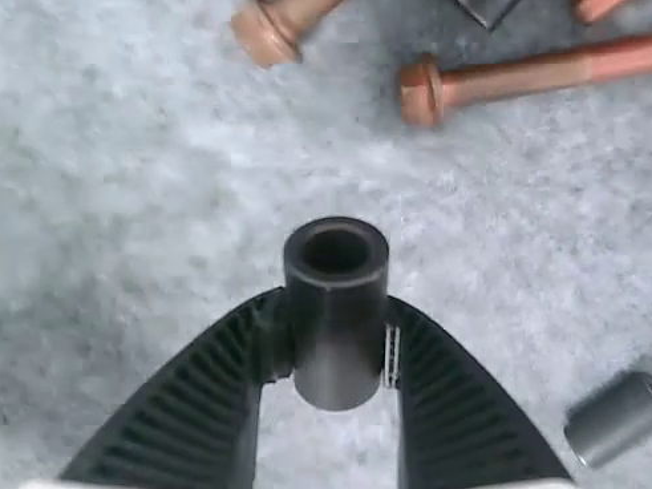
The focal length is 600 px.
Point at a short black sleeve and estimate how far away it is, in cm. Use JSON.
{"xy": [335, 293], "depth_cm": 10.5}
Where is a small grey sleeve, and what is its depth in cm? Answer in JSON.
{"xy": [618, 417], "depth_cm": 19.4}
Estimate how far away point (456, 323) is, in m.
0.193
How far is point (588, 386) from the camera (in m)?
0.205
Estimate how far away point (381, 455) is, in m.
0.220
